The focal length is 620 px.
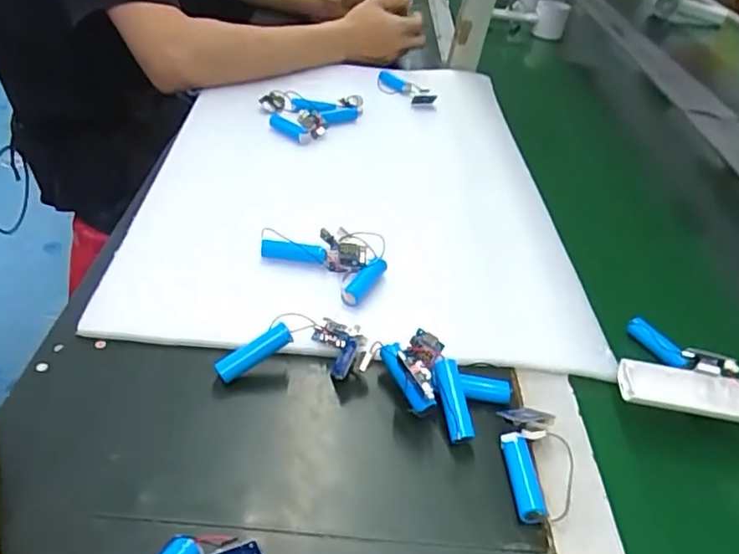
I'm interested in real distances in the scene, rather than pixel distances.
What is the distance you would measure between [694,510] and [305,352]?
294 mm

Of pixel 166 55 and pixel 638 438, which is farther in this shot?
pixel 166 55

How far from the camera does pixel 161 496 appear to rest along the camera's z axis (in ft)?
1.040

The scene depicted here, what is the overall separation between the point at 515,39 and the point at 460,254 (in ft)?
1.703

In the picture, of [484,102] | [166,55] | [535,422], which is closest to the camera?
[535,422]

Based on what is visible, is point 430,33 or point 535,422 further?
point 430,33

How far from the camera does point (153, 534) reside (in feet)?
0.999

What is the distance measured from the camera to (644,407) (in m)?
0.394

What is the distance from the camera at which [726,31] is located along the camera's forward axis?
1456 mm

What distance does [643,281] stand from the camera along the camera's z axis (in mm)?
2058

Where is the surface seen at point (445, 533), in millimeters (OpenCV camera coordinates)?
(40, 133, 323)

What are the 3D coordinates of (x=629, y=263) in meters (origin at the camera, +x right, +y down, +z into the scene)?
(0.848, -0.046, 2.037)

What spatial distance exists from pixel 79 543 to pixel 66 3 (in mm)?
691

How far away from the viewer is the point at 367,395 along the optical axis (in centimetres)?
40.8

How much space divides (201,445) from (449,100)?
0.559m

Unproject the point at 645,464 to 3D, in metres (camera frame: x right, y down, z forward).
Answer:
(0.189, 0.128, 0.426)

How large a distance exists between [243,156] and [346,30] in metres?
0.241

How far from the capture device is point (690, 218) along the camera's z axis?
188.4cm

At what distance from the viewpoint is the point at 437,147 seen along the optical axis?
2.781 feet

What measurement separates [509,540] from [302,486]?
11.1cm

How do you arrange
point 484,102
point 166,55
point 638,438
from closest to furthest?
1. point 638,438
2. point 166,55
3. point 484,102

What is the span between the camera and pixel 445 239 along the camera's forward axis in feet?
3.278

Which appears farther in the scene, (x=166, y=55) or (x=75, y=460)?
(x=166, y=55)
